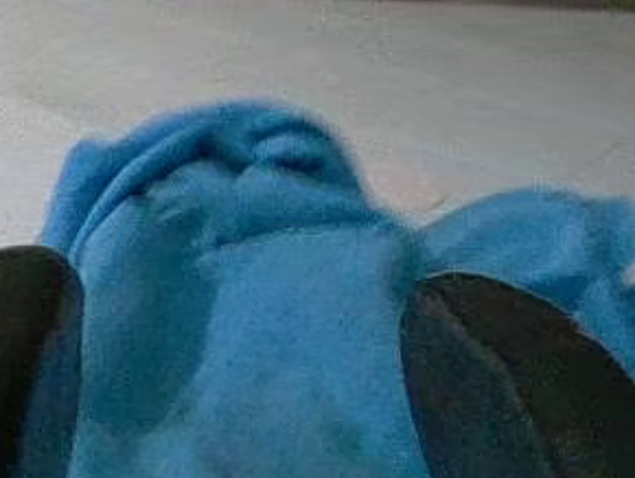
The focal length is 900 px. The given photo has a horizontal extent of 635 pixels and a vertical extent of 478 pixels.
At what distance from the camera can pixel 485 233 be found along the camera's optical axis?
0.288 m

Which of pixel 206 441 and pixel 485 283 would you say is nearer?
pixel 485 283

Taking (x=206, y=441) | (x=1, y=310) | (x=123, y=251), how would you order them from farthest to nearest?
(x=123, y=251), (x=206, y=441), (x=1, y=310)

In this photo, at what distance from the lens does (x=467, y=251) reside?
285mm

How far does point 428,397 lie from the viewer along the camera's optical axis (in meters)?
0.102

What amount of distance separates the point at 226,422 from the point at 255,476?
0.052 feet

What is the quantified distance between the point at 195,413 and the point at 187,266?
0.048m

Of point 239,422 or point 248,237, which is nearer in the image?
point 239,422

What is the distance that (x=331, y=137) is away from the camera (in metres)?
0.253

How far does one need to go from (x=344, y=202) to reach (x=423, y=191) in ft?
0.760

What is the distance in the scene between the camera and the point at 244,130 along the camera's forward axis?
246mm

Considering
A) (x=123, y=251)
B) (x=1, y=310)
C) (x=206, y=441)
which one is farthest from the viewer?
(x=123, y=251)

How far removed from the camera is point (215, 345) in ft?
0.645

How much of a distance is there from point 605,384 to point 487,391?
1.0 cm

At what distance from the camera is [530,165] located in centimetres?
50.4

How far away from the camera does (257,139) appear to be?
24.8 centimetres

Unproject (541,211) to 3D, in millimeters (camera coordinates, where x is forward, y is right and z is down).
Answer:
(288, 68, -8)

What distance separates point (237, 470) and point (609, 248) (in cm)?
15.7

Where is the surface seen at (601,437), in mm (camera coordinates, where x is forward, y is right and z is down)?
(71, 21, 15)

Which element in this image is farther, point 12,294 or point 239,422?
point 239,422

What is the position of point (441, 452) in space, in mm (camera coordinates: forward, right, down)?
(97, 13, 22)

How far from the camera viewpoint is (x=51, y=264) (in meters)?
0.093

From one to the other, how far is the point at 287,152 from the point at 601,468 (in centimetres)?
18.2
